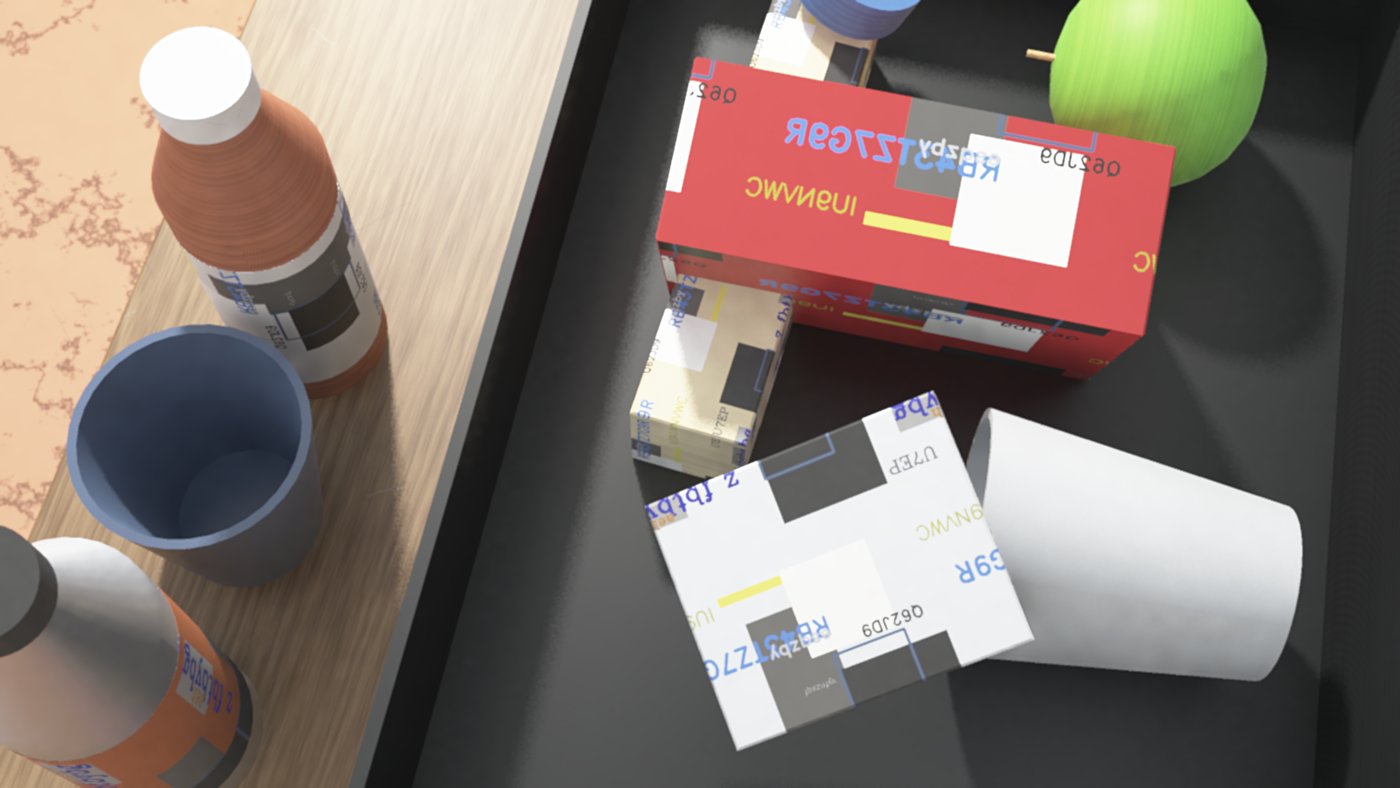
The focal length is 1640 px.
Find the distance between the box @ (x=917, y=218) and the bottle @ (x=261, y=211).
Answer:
20 cm
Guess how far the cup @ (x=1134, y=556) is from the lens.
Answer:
50 cm
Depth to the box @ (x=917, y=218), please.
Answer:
52 cm
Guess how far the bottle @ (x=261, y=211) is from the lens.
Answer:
48 cm
